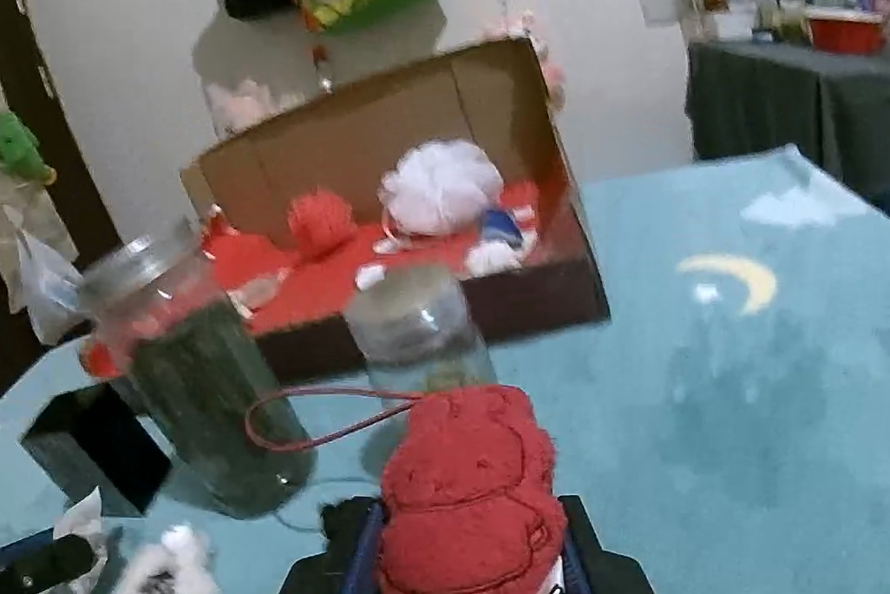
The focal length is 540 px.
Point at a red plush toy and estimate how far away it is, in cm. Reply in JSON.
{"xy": [467, 534], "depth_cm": 9.7}
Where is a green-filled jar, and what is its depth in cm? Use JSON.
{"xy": [206, 386], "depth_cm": 18.6}
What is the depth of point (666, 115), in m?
1.160
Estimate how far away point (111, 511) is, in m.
0.245
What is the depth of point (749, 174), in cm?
36.3
